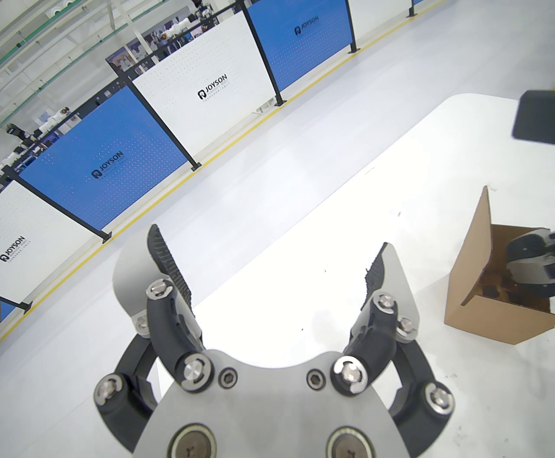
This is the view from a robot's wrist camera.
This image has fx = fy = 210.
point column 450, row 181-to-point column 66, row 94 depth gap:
2.8 m
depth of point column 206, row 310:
0.4 m
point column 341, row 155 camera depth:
1.6 m
